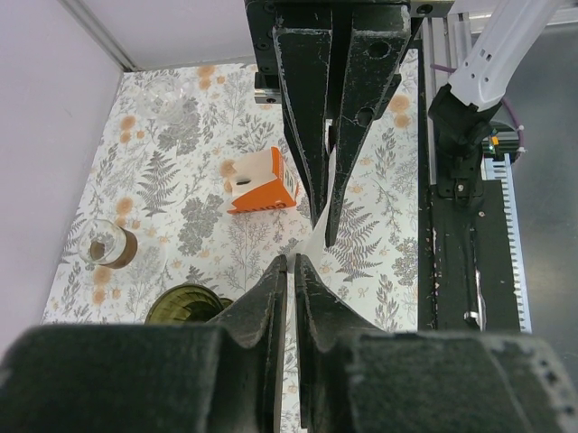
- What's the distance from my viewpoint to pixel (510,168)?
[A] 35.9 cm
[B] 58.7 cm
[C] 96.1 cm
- [B]
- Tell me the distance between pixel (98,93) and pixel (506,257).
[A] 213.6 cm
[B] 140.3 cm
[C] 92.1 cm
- [C]
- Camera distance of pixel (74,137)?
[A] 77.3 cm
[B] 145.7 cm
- [A]
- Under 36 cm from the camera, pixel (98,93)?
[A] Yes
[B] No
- [B]
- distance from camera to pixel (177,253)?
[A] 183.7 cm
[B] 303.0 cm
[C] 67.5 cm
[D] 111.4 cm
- [C]
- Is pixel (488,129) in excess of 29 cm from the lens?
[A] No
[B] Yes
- [B]
